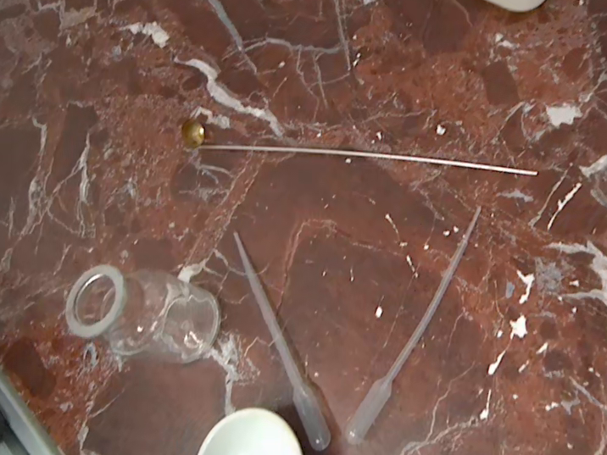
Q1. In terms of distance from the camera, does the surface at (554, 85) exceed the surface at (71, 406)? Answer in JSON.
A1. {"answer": false}

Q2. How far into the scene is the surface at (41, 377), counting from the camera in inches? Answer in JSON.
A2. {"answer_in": 17.5}

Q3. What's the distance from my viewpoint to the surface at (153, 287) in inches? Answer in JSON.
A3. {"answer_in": 15.8}

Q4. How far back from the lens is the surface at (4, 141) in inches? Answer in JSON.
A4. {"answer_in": 21.2}

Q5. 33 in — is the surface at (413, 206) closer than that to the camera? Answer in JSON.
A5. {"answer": true}

